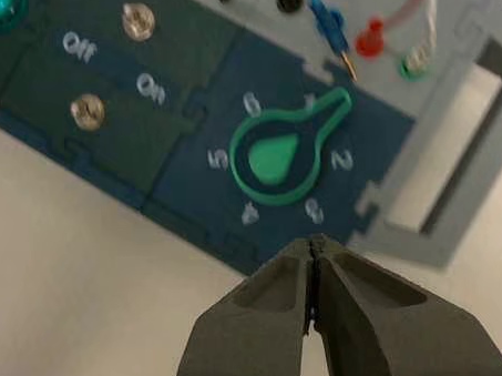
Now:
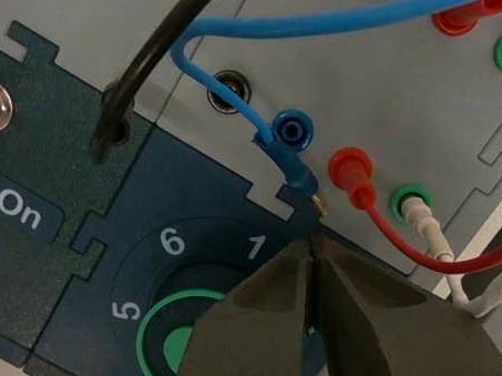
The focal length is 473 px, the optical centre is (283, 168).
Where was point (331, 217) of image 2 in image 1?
[358, 80]
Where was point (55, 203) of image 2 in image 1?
[175, 82]
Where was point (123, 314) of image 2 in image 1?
[215, 159]
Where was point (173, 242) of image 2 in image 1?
[251, 102]
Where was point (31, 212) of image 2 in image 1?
[158, 89]
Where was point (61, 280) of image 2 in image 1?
[174, 137]
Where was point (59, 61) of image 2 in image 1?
out of view
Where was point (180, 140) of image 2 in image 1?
[257, 35]
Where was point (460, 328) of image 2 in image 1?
on the gripper
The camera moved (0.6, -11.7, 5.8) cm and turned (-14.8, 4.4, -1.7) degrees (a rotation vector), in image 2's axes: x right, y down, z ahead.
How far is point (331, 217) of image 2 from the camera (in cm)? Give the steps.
Same point in image 1: (358, 80)
Lens distortion: small
Corrected for the turn = (358, 80) rotated by (14.8, -4.4, 1.7) degrees = (330, -52)
Disparity in y = -52 - 217 = -269 px
Pixels from centre = -52 - 168 = -220 px
Depth = (focal length * move down - pixels from centre * move ahead) / disparity = (473 * (-11.7) - (-220) * 5.8) / (-269) = (-5534.1 - (-1276)) / (-269) = -4258.1 / (-269) = 15.8 cm
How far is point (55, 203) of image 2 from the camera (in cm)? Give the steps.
Same point in image 1: (175, 82)
Lens distortion: small
Corrected for the turn = (175, 82) rotated by (14.8, -4.4, 1.7) degrees = (129, -61)
Disparity in y = -61 - 203 = -264 px
Pixels from centre = -61 - 168 = -229 px
Depth = (focal length * move down - pixels from centre * move ahead) / disparity = (473 * (-11.7) - (-229) * 5.8) / (-264) = (-5534.1 - (-1328.2)) / (-264) = -4205.9 / (-264) = 15.9 cm
